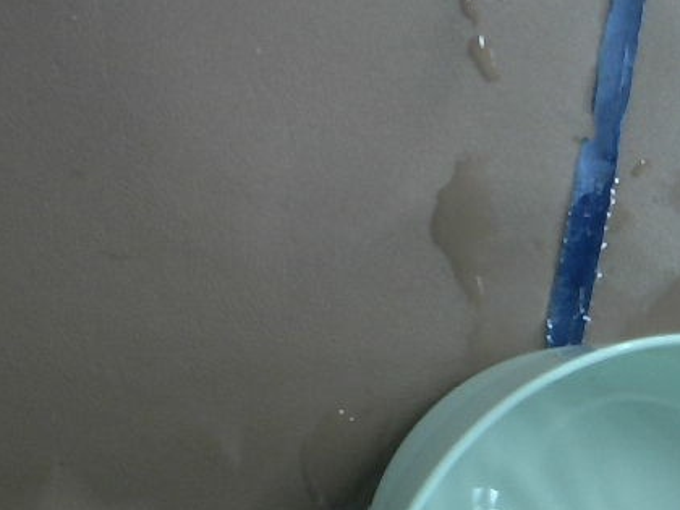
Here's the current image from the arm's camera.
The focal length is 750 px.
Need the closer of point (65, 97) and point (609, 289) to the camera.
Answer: I'd say point (65, 97).
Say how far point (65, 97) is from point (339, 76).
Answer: My estimate is 5.9cm.
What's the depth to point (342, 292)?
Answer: 17.1cm or so.
